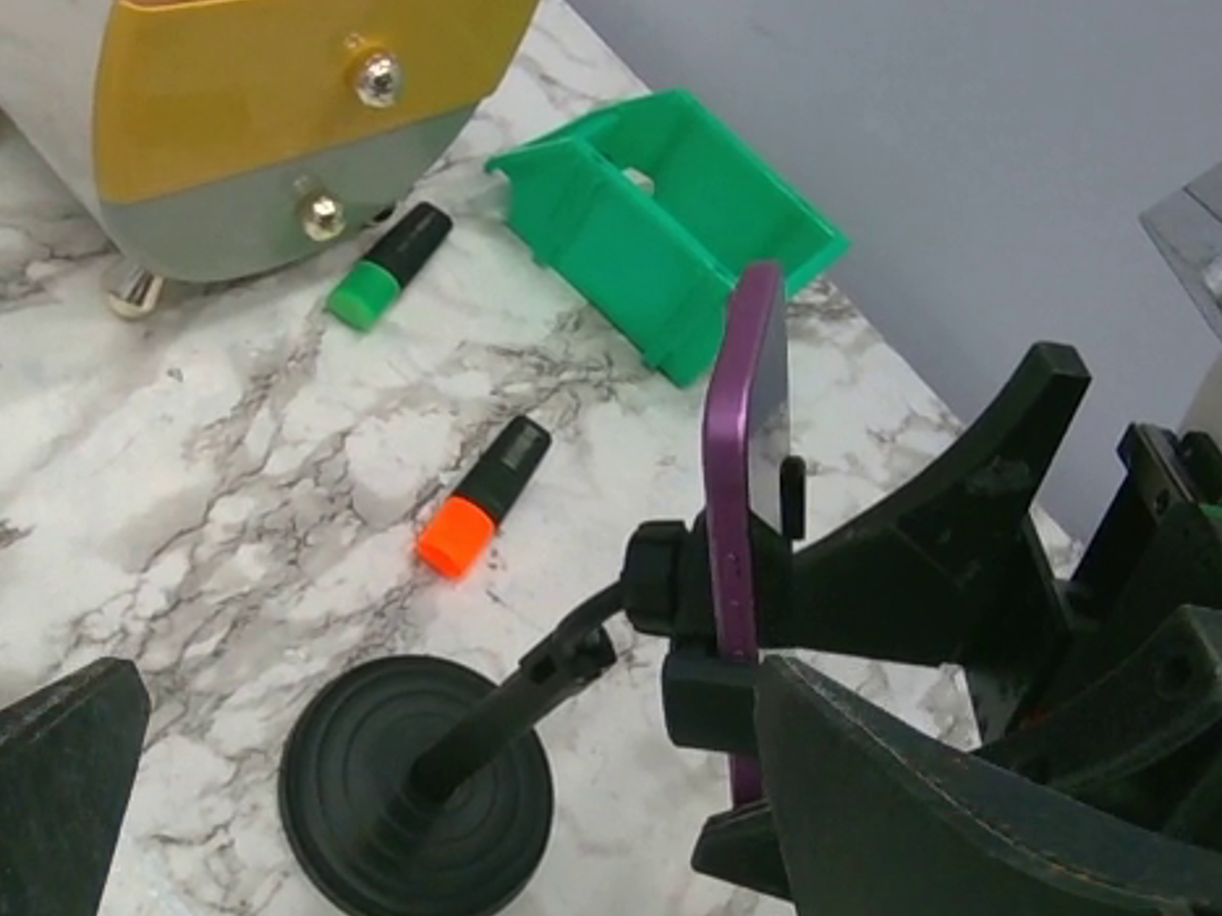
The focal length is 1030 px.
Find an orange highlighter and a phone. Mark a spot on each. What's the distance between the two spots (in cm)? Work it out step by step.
Orange highlighter: pixel (472, 514), depth: about 47.5 cm
Phone: pixel (744, 414), depth: about 18.3 cm
Gap across the image: about 5.6 cm
Depth gap = 47.5 - 18.3 = 29.2 cm
Straight-line distance = sqrt(gap across the image^2 + depth gap^2) = sqrt(5.6^2 + 29.2^2) = 29.7 cm
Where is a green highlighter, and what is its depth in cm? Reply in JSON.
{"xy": [391, 265], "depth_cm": 53.3}
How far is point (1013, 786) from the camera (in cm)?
9.5
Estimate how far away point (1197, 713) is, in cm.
17.2
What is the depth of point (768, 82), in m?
0.72
